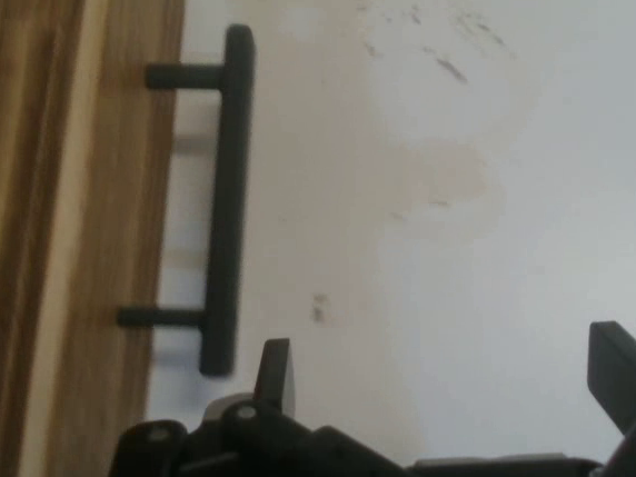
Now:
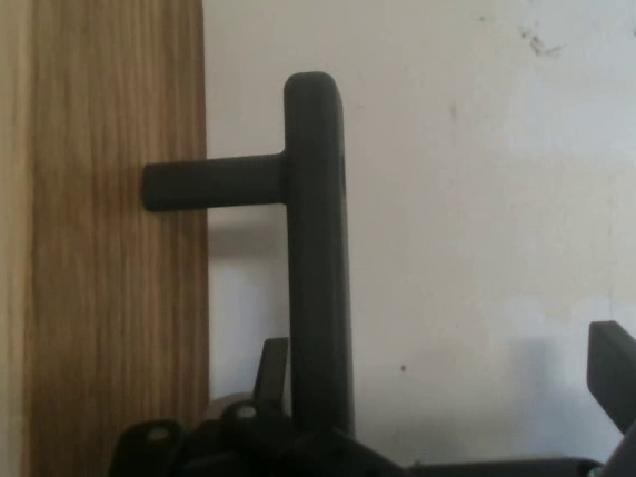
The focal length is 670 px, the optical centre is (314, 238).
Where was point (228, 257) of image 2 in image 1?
[182, 152]
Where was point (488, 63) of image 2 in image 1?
[345, 60]
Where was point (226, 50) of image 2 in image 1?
[196, 38]
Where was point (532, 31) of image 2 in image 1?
[370, 46]
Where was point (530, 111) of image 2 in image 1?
[365, 87]
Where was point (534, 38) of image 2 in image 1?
[370, 49]
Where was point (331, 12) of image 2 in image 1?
[261, 24]
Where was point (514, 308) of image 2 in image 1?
[345, 191]
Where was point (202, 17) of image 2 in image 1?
[185, 18]
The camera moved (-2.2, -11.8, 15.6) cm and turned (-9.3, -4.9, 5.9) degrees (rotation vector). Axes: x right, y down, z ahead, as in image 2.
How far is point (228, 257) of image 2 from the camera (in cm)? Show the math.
In image 1: (182, 152)
Lens distortion: small
With the camera's turn undone = (182, 152) rotated by (9.3, 4.9, -5.9) degrees = (223, 52)
Shift in y = 52 - 257 = -205 px
Pixels from centre = 52 - 238 = -186 px
Depth = (focal length · move down - pixels from centre · move ahead) / shift = (670 · (-11.8) - (-186) · 15.6) / (-205) = (-7906 - (-2901.6)) / (-205) = -5004.4 / (-205) = 24.4 cm
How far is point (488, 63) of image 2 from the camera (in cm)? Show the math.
In image 1: (345, 60)
Lens distortion: small
With the camera's turn undone = (345, 60) rotated by (9.3, 4.9, -5.9) degrees = (381, -70)
Shift in y = -70 - 63 = -133 px
Pixels from centre = -70 - 238 = -308 px
Depth = (focal length · move down - pixels from centre · move ahead) / shift = (670 · (-11.8) - (-308) · 15.6) / (-133) = (-7906 - (-4804.8)) / (-133) = -3101.2 / (-133) = 23.3 cm
